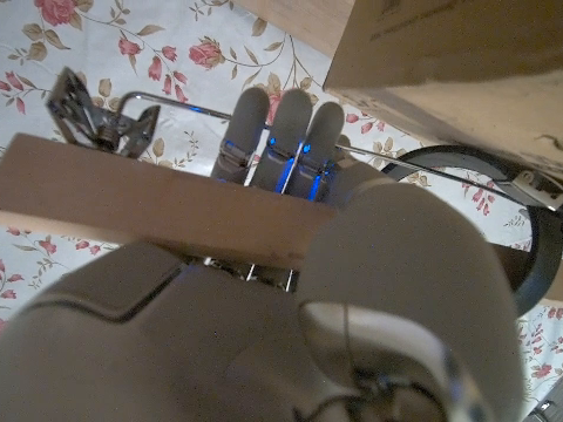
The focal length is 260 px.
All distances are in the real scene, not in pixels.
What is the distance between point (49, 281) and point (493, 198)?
84.0 centimetres

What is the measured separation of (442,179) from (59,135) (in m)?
0.63

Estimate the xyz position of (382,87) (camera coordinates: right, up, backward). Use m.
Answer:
(0.044, 0.050, -0.116)

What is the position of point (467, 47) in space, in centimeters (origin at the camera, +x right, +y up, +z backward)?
(5.5, 4.5, -8.1)

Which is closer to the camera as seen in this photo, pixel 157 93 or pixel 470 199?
pixel 157 93

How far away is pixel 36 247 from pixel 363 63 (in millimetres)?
547

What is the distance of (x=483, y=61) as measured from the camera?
0.08 meters

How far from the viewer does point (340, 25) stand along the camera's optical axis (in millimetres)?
263

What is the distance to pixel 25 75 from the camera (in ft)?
1.10

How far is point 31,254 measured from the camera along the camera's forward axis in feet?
1.37

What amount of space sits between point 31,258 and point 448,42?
23.58 inches

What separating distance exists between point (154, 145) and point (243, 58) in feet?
0.59

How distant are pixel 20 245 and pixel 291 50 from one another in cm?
52.2

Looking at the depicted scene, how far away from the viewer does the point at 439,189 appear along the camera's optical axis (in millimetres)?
500

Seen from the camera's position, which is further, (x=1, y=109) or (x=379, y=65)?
(x=1, y=109)

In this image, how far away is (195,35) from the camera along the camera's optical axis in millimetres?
352

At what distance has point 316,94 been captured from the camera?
40.5 cm

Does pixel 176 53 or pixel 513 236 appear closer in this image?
pixel 176 53

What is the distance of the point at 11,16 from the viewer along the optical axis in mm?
313

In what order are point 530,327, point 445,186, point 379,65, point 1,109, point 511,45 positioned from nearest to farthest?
point 511,45, point 379,65, point 1,109, point 445,186, point 530,327

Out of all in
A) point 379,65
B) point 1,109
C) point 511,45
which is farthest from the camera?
point 1,109

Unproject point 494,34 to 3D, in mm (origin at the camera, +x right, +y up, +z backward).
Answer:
(57, 44, -74)

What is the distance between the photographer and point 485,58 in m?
0.08
